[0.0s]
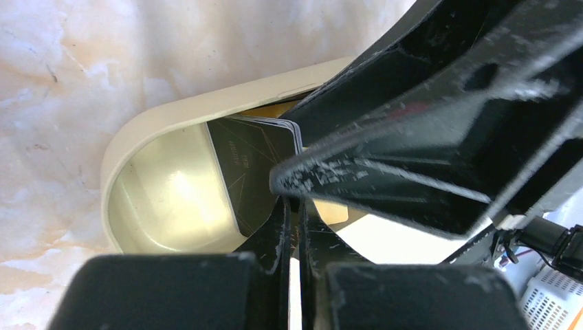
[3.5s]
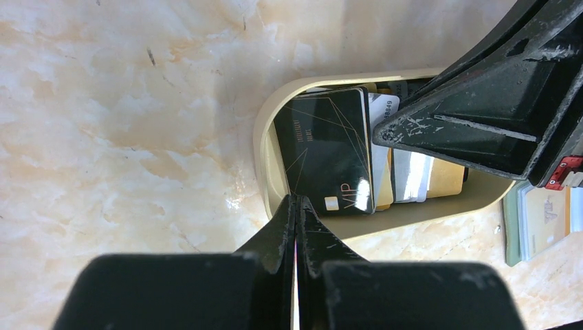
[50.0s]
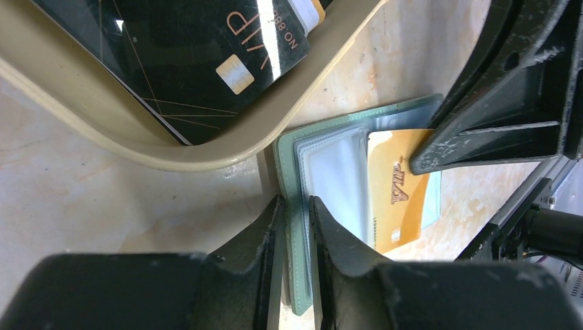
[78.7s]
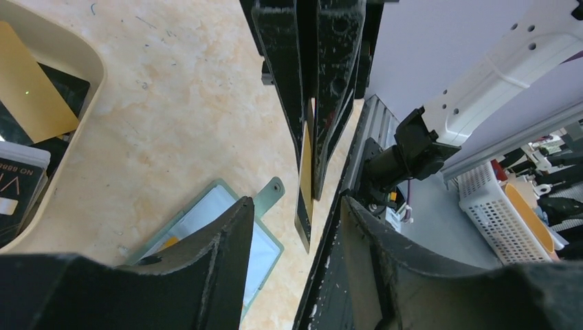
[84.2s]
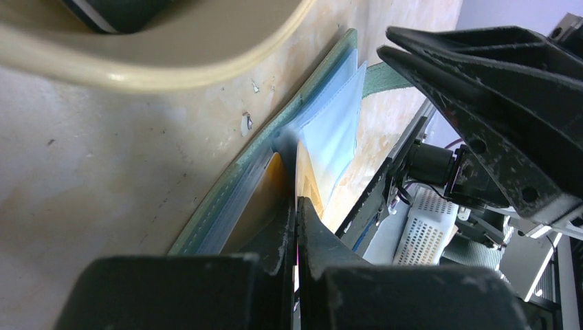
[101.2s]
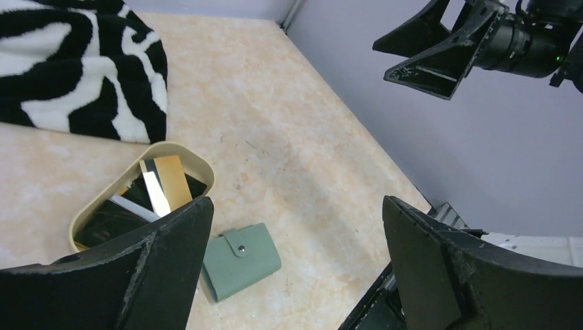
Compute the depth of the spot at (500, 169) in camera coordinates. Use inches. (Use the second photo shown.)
5.9 in

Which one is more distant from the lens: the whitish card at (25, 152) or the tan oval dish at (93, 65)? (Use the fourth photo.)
the tan oval dish

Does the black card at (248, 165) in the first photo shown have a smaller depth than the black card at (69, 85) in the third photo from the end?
yep

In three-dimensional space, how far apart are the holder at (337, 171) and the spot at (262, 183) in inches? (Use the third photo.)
1.8 in

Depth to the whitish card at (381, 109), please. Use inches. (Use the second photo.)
6.8 in

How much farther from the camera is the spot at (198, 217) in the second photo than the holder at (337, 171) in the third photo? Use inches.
1.5 in

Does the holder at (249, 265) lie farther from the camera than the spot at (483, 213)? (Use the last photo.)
nope

